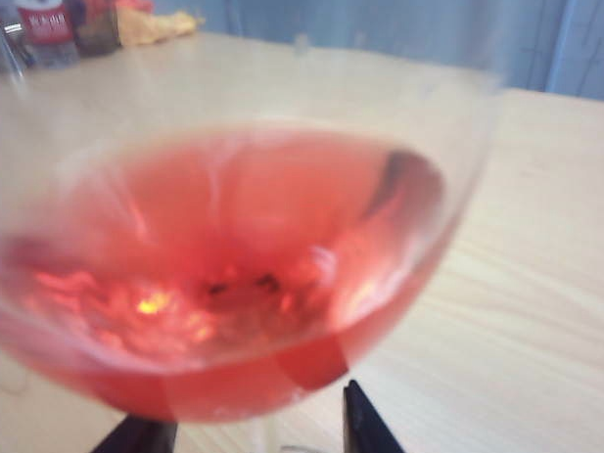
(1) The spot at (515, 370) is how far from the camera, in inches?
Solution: approximately 8.4 inches
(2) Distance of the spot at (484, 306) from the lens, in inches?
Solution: approximately 9.9 inches
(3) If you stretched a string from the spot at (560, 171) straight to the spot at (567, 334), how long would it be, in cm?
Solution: approximately 21.2 centimeters
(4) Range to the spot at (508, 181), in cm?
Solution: approximately 37.8 centimeters
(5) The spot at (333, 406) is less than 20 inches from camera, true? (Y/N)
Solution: Y
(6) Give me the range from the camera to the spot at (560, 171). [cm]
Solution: approximately 39.3 centimeters
